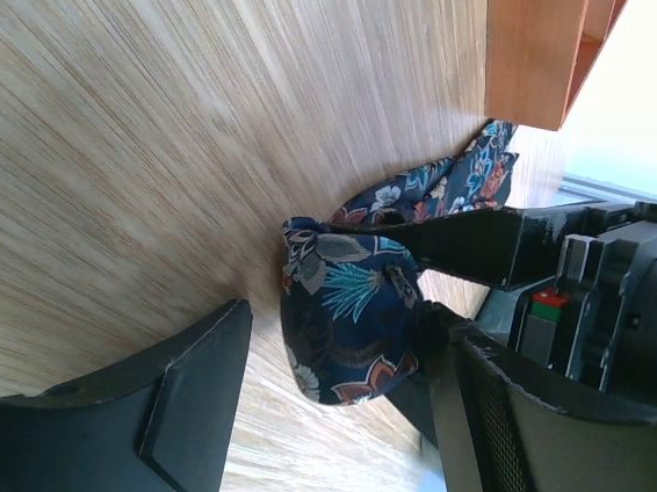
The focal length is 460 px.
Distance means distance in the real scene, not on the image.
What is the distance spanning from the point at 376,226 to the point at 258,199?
42 mm

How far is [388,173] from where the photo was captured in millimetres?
210

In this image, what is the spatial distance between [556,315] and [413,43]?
5.05 inches

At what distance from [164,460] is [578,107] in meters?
0.751

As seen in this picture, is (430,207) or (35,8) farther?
(430,207)

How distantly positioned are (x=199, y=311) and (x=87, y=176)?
55 mm

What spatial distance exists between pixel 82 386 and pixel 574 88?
31.2 cm

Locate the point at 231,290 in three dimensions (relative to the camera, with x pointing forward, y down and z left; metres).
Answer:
(0.145, 0.014, 0.031)

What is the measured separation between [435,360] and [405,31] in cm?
12.9

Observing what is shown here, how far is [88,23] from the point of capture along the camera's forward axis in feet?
0.280

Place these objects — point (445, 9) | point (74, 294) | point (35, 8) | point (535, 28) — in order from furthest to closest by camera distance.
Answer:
point (535, 28) > point (445, 9) > point (74, 294) > point (35, 8)

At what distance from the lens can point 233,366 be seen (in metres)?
0.129

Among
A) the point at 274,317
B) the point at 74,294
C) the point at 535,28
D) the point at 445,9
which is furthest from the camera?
the point at 535,28

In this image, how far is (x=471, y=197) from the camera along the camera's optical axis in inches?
11.62

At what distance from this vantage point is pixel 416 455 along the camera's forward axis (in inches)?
20.07

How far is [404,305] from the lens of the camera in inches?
5.24

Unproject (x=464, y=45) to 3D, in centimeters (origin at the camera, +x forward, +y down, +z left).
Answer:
(23.2, -10.3, -7.0)

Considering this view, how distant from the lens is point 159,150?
0.350ft

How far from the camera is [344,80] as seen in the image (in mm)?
157

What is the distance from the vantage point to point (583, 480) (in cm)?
5.5

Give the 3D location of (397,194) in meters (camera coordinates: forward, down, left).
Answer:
(0.212, -0.024, -0.032)

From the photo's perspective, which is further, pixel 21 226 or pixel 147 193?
pixel 147 193

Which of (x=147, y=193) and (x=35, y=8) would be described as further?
(x=147, y=193)
